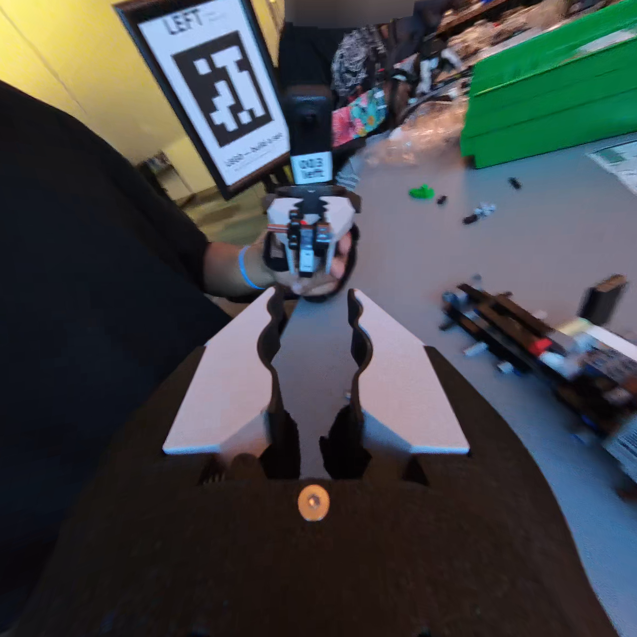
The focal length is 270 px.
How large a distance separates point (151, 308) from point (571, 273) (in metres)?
0.420

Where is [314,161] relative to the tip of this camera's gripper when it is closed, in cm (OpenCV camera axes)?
(-0.3, -14.7, 12.4)

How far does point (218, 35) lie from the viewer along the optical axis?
19.68 inches

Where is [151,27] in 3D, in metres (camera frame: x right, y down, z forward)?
(-0.278, -0.484, 0.444)

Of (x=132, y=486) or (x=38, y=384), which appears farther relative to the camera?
(x=38, y=384)

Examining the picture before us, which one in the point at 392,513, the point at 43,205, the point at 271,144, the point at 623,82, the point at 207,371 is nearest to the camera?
the point at 392,513

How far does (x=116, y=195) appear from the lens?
31.0 cm

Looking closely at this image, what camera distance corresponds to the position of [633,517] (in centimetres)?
13.3

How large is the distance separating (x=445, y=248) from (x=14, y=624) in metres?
0.524

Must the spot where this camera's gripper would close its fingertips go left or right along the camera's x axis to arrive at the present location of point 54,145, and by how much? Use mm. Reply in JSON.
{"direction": "left", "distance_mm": 261}

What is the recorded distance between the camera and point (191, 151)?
11.499 ft

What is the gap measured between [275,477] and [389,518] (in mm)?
193

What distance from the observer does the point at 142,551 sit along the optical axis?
0.143 feet

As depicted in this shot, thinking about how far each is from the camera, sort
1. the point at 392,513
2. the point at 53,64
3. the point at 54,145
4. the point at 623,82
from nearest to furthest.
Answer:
the point at 392,513 → the point at 54,145 → the point at 623,82 → the point at 53,64

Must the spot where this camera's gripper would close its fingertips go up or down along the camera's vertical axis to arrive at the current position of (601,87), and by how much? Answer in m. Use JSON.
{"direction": "up", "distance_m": 0.254}

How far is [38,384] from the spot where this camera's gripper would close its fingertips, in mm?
237

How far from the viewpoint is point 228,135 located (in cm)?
56.7

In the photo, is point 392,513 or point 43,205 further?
point 43,205

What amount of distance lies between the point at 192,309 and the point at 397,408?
34.7 centimetres

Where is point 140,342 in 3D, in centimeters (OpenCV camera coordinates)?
(-18.8, 2.5, 28.3)

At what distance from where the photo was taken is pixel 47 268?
23.0 cm

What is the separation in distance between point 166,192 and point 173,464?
4749mm

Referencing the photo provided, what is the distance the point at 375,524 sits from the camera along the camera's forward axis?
47 millimetres

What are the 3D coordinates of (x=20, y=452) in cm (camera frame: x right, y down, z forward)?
(-22.2, 10.0, 19.9)

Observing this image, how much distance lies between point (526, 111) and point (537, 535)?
0.488 m

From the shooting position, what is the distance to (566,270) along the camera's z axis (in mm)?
241

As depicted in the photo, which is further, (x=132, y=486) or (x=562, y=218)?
(x=562, y=218)
